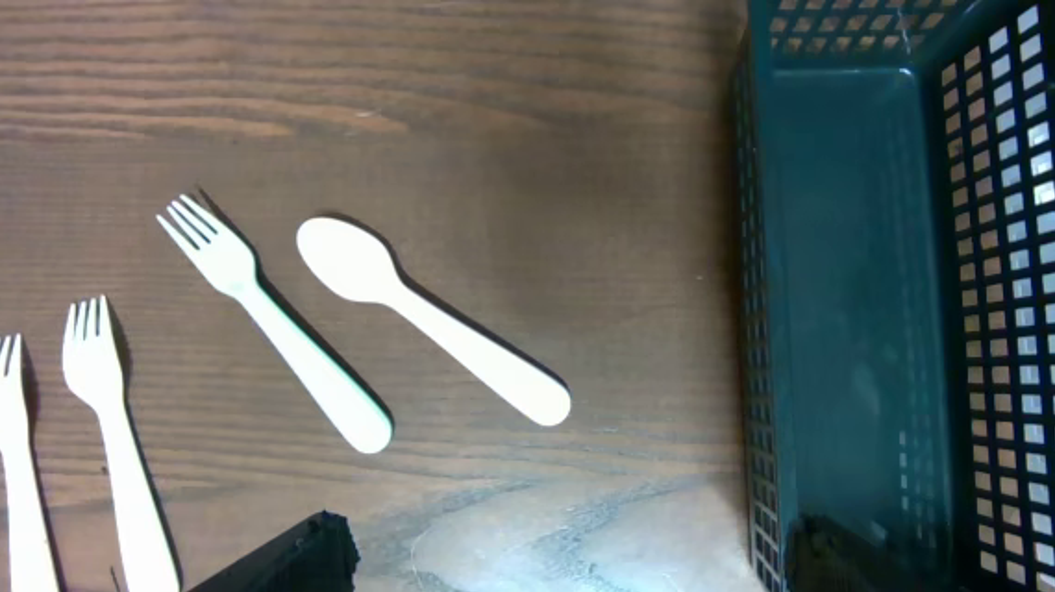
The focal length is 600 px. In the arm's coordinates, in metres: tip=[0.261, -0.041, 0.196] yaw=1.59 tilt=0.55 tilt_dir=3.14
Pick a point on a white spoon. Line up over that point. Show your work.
White spoon: at (347, 256)
Spot straight below the gripper: (554, 442)
Offset right in the image ≈ -0.106 m
Offset up in the image ≈ 0.093 m
Image right, in the arm's axes = (cos(yaw), sin(yaw)) = (cos(1.59), sin(1.59)) = (-0.019, 1.000)
Image up, in the arm's axes = (-sin(yaw), cos(yaw)) = (-1.000, -0.019)
Move = offset right × image right + offset up × image up = -0.106 × (-0.019, 1.000) + 0.093 × (-1.000, -0.019) = (-0.091, -0.108) m
Goal = tip + move = (0.261, -0.041) + (-0.091, -0.108) = (0.170, -0.149) m
Length of the move = √((-0.091)² + (-0.108)²) = 0.141 m
Already lined up (within 0.02 m)? 0.141 ≥ 0.02, so no
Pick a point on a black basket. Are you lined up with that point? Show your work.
Black basket: at (935, 419)
Spot straight below the gripper: (554, 442)
Offset right in the image ≈ 0.190 m
Offset up in the image ≈ 0.012 m
Image right, in the arm's axes = (cos(yaw), sin(yaw)) = (cos(1.59), sin(1.59)) = (-0.019, 1.000)
Image up, in the arm's axes = (-sin(yaw), cos(yaw)) = (-1.000, -0.019)
Move = offset right × image right + offset up × image up = 0.190 × (-0.019, 1.000) + 0.012 × (-1.000, -0.019) = (-0.016, 0.190) m
Goal = tip + move = (0.261, -0.041) + (-0.016, 0.190) = (0.245, 0.149) m
Length of the move = √((-0.016)² + 0.190²) = 0.191 m
Lined up (within 0.02 m)? 0.191 ≥ 0.02, so no
